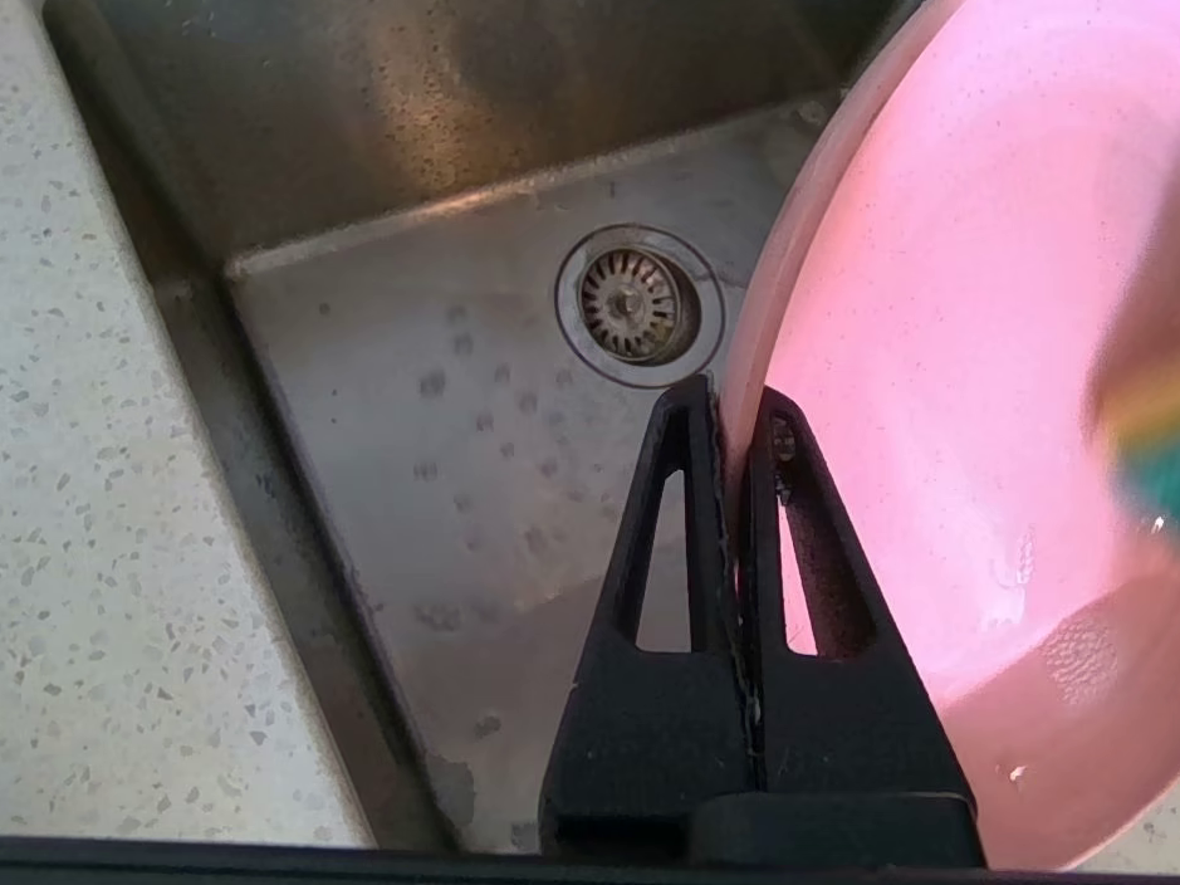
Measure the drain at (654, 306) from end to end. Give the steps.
Actual size: about 11.4 cm
Edge pixels: (557, 306), (721, 306)
Apparent size = 721 - 557 = 164 px
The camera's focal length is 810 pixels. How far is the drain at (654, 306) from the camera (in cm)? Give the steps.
Distance from the camera = focal length * actual size / apparent size = 810 * 11.4 / 164 = 56.3 cm
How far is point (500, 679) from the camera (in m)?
0.47
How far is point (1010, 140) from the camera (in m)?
0.16
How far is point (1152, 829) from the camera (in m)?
0.31
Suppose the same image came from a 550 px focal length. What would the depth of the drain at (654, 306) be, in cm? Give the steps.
Distance from the camera = focal length * actual size / apparent size = 550 * 11.4 / 164 = 38.2 cm
